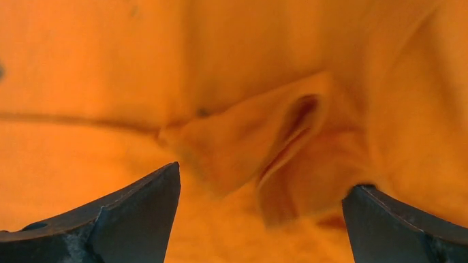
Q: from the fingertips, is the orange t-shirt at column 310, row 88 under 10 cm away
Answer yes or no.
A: yes
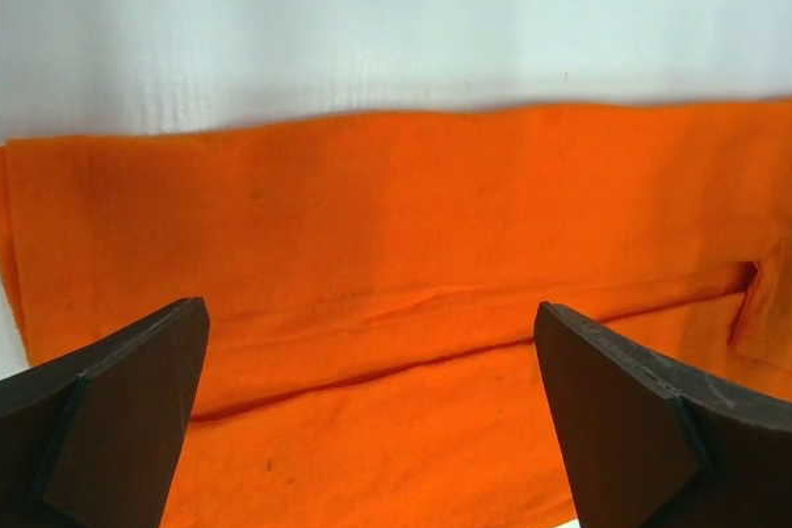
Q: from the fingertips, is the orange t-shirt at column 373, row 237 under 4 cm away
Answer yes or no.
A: no
